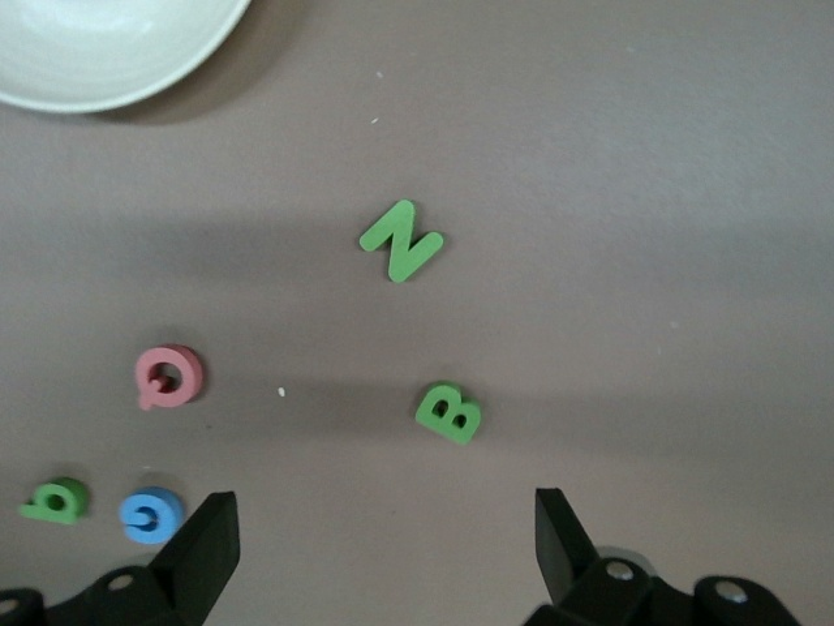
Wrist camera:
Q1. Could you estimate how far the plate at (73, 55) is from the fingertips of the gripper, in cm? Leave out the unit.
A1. 23.9

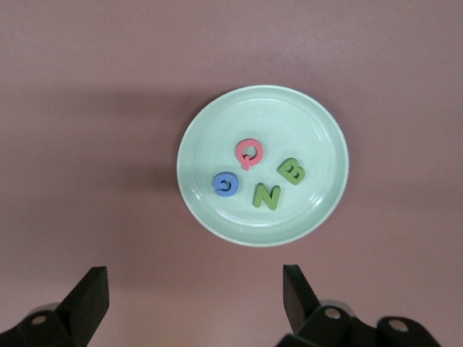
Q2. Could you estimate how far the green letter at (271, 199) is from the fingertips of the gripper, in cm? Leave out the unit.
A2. 22.7

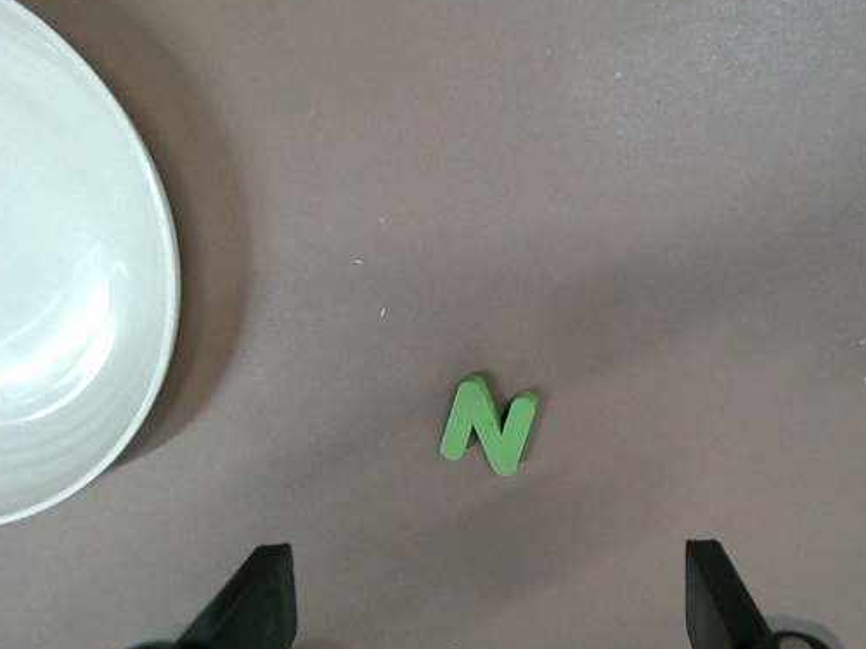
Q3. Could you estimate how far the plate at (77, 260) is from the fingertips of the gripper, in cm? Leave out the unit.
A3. 18.9

